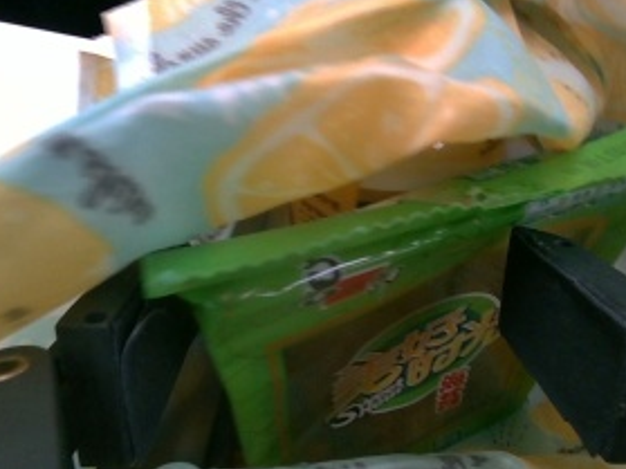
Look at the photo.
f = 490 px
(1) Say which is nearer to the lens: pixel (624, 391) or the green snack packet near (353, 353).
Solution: pixel (624, 391)
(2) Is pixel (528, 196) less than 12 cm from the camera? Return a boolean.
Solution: true
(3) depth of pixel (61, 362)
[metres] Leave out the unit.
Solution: 0.07
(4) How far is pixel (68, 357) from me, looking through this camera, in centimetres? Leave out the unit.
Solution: 6
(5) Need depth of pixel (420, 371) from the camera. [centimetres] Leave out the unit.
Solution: 11
